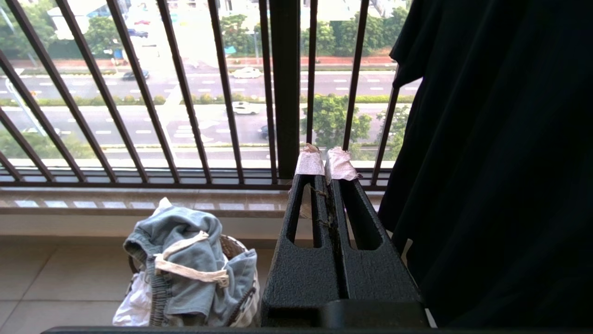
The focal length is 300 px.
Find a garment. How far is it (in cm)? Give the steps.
Position in the image: (173, 237)
Opposite edges: (145, 265), (255, 267)
Size in the image = √((255 − 145)² + (267 − 265)²) = 110 px
True size ≈ 29.4 cm
Depth = focal length × true size / size in the image = 300 × 29.4 / 110 = 80.2 cm
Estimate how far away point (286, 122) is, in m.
1.017
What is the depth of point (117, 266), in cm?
128.4
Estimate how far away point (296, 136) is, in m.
1.063
